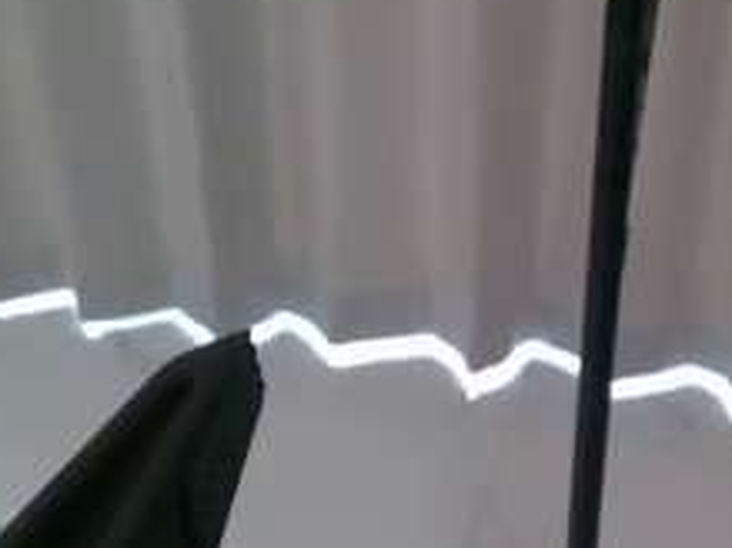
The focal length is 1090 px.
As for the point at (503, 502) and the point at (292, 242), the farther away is the point at (292, 242).
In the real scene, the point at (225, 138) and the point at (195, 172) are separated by 0.05 meters, point to point.
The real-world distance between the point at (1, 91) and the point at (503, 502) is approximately 0.79 meters.
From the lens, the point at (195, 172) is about 1.40 meters away.
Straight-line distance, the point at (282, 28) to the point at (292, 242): 0.27 meters.
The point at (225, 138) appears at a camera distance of 1.39 meters.
